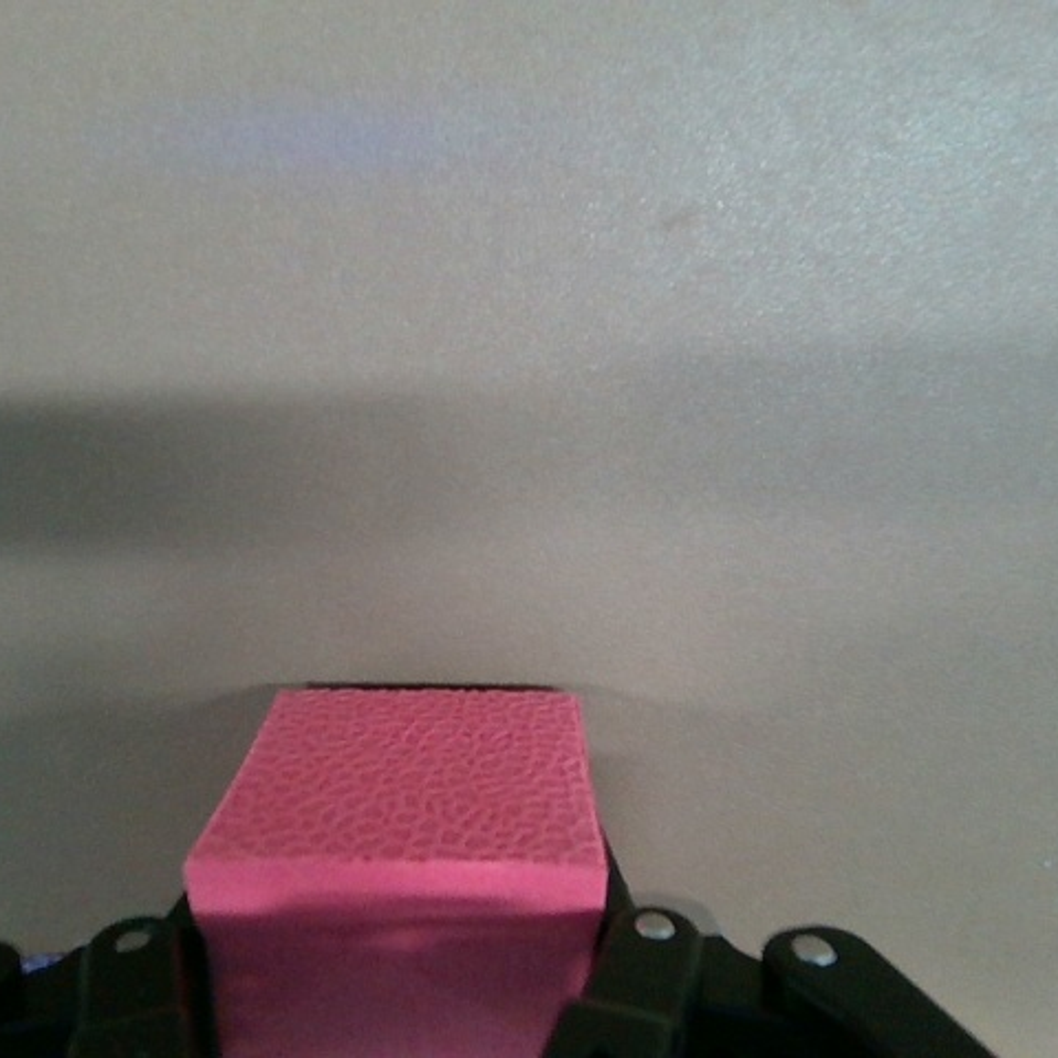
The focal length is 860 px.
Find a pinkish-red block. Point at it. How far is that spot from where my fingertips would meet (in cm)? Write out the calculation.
Where the fingertips would meet: pixel (418, 843), depth ≈ 16.4 cm
Pinkish-red block: pixel (397, 860), depth ≈ 10.9 cm
Ahead = object depth − fingertip depth = 10.9 − 16.4 = -5.5 cm
Right of the fingertips ≈ 0.1 cm
Down from the fingertips ≈ -1.8 cm
Distance = √(ahead² + right² + down²) = √((-5.5)² + 0.1² + (-1.8)²) = 5.8 cm
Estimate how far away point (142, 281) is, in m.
0.159
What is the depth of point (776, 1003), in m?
0.104
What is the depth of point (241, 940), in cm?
11.3
